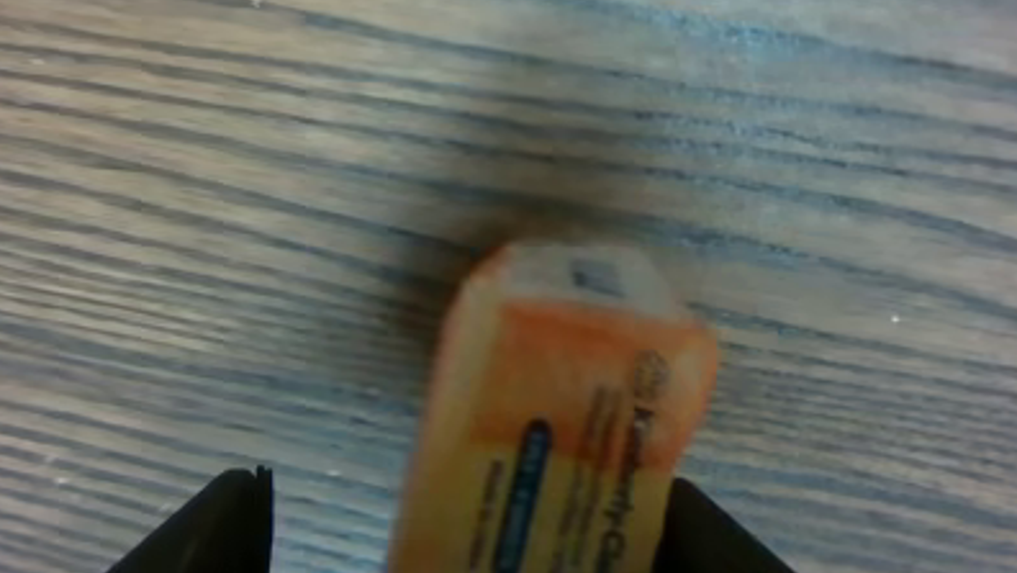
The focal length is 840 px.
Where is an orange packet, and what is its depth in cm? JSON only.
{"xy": [576, 361], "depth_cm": 7.6}
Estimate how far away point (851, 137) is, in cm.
12.1
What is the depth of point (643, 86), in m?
0.124
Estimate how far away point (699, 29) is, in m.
0.123
